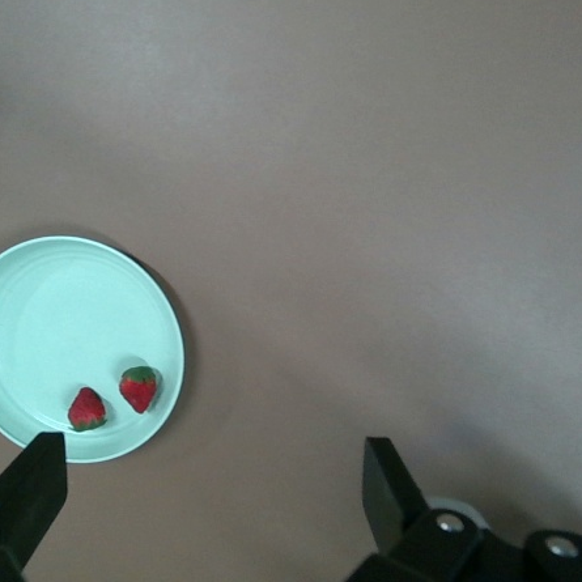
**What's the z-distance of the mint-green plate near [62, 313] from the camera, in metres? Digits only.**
0.444

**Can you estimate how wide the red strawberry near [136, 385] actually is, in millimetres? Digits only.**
30

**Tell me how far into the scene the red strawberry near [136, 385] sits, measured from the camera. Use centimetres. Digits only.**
42.4

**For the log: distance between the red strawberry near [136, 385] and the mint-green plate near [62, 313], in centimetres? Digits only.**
9.3

